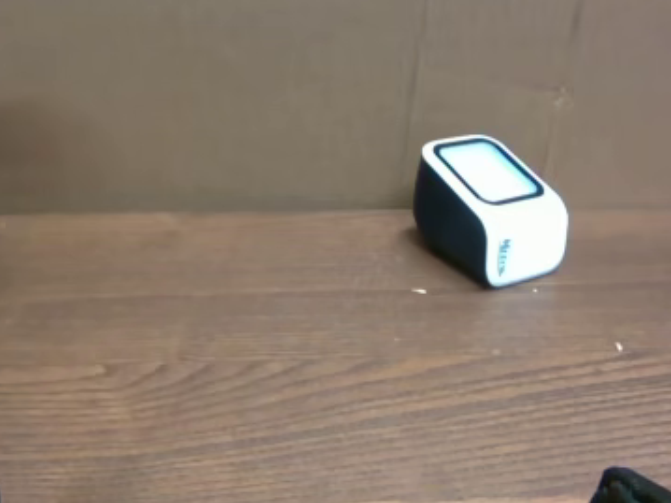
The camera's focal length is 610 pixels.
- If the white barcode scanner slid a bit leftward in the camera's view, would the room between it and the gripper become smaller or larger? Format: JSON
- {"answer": "smaller"}
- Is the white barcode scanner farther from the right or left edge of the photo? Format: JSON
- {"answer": "left"}
